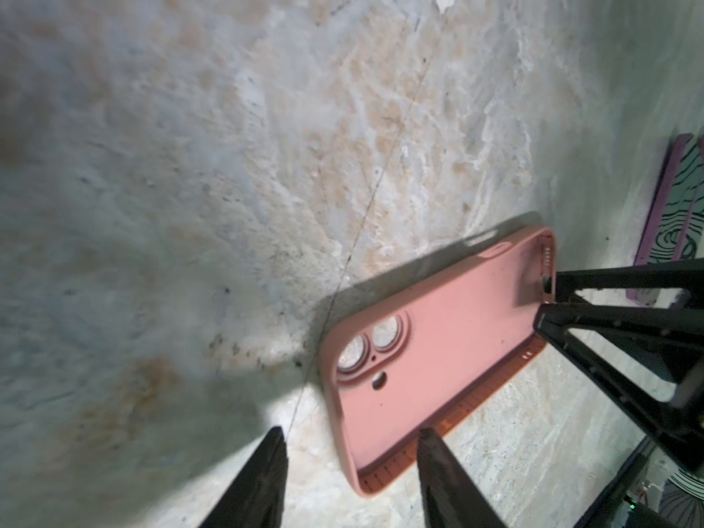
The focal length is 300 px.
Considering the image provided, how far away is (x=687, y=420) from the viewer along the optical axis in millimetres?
121

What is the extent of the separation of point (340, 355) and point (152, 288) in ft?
0.19

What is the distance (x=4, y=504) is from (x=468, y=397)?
17.3 cm

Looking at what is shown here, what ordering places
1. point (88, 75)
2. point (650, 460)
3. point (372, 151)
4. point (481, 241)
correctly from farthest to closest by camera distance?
point (650, 460) > point (481, 241) > point (372, 151) > point (88, 75)

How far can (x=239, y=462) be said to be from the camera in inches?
3.79

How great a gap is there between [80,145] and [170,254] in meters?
0.03

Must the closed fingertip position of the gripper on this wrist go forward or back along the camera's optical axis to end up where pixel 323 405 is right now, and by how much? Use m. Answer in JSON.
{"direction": "forward", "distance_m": 0.018}

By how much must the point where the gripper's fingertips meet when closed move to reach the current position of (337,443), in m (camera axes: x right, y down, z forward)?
(-0.004, 0.011, 0.020)

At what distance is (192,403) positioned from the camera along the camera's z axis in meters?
0.09

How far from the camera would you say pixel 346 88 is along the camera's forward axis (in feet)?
0.32

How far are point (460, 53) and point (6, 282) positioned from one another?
0.510 ft

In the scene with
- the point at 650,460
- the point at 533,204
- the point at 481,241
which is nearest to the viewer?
the point at 481,241

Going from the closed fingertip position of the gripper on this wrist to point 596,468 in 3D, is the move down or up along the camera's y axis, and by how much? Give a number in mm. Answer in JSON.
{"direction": "down", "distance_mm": 154}

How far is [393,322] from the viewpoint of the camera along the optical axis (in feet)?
0.40

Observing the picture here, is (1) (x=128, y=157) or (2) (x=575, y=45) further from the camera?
(2) (x=575, y=45)

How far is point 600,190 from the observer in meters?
0.21

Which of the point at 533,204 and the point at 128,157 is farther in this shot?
the point at 533,204

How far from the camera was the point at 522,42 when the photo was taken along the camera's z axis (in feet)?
0.46

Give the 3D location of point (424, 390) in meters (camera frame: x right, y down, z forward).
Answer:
(0.034, 0.057, 0.139)

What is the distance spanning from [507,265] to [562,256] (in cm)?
6.6

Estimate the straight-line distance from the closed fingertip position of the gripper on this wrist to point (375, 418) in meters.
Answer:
0.04

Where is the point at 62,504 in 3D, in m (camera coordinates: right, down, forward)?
(-0.073, 0.057, 0.072)

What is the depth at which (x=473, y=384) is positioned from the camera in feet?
0.53

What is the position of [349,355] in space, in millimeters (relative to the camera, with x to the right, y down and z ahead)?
(-1, 32, 111)

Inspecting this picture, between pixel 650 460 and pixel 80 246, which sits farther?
pixel 650 460

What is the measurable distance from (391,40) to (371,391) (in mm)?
122

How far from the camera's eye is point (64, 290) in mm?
67
